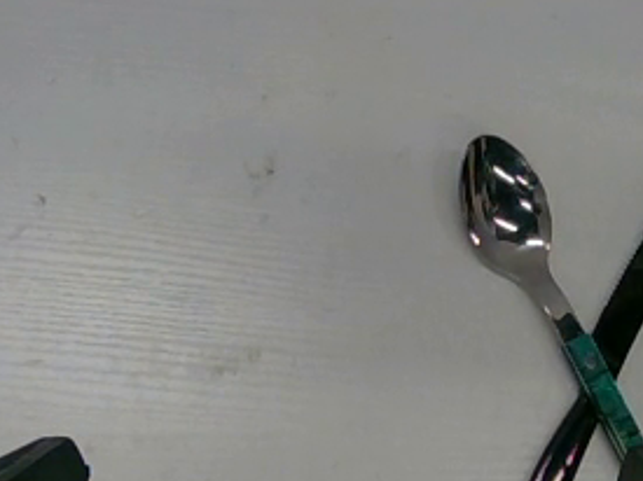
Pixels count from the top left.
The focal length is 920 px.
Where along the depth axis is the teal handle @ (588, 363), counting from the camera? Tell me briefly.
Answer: Its depth is about 383 mm.
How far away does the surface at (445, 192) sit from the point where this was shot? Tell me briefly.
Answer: Maybe 414 mm.
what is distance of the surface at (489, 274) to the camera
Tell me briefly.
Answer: Roughly 404 mm from the viewpoint.
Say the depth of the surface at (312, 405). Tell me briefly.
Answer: That's 374 mm.
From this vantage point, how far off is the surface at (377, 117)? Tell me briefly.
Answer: I'd estimate 422 mm.
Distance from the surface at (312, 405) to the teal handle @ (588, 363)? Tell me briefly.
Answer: Estimated: 119 mm.
